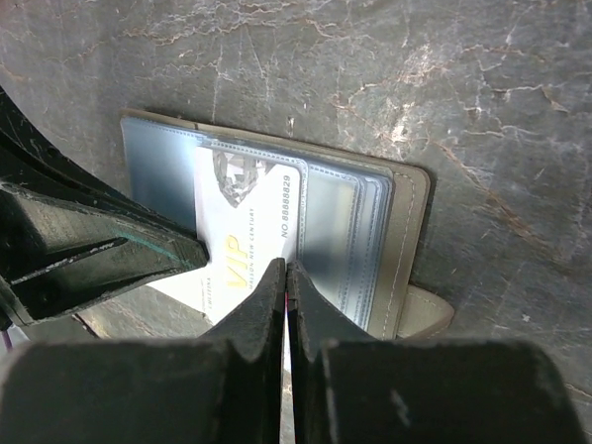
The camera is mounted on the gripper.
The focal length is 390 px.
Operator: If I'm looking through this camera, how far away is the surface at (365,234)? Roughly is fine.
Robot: roughly 14 centimetres
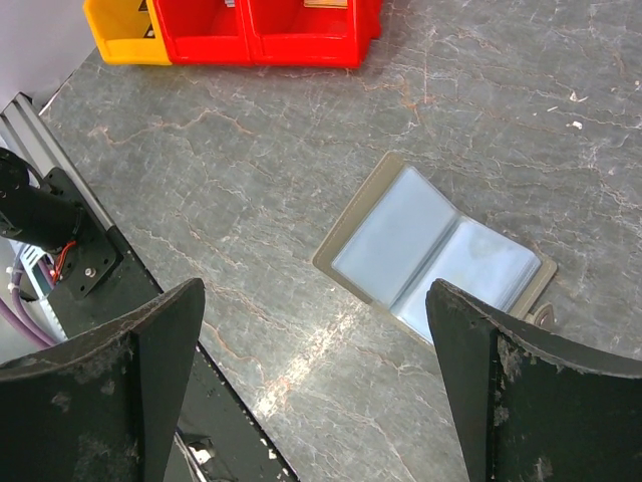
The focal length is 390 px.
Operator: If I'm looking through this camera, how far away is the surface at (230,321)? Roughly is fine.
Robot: roughly 36 centimetres
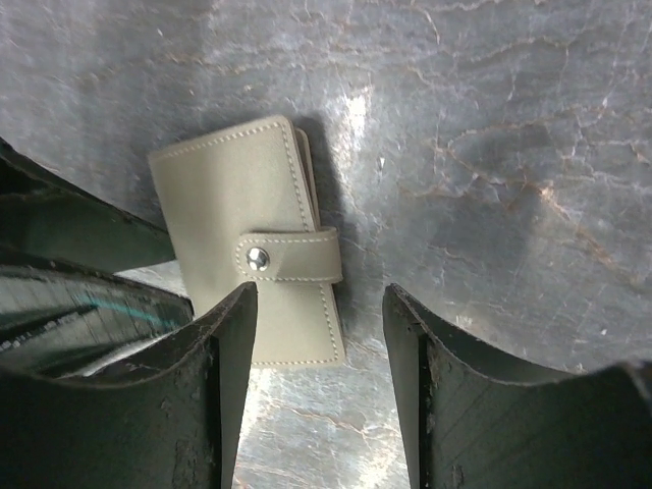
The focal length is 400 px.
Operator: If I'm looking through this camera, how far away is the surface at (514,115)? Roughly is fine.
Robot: roughly 13 centimetres
